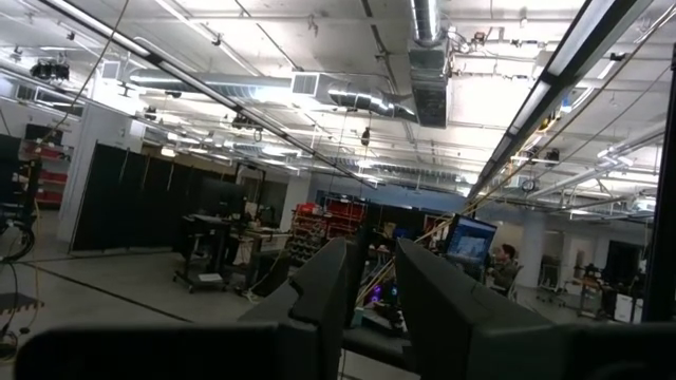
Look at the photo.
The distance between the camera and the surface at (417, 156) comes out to 17.9 ft.
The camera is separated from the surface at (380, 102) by 12.3 ft.
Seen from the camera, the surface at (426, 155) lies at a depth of 17.8 ft.
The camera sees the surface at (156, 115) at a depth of 18.0 ft.
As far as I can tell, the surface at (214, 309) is 11.9 ft from the camera.
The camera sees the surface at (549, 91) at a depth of 7.7 ft.
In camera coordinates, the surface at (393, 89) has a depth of 13.3 ft.
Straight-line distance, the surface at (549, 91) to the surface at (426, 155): 10.1 ft.
